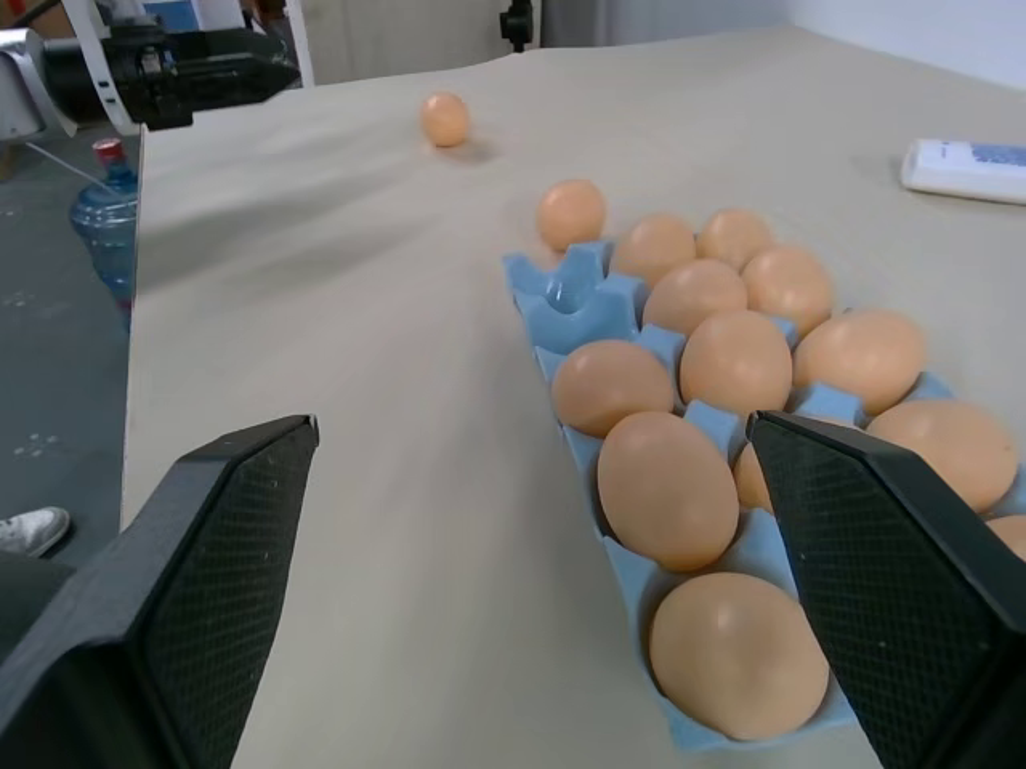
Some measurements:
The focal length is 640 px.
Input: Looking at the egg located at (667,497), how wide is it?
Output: 4.1cm.
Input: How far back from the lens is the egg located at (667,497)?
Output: 19.7cm.
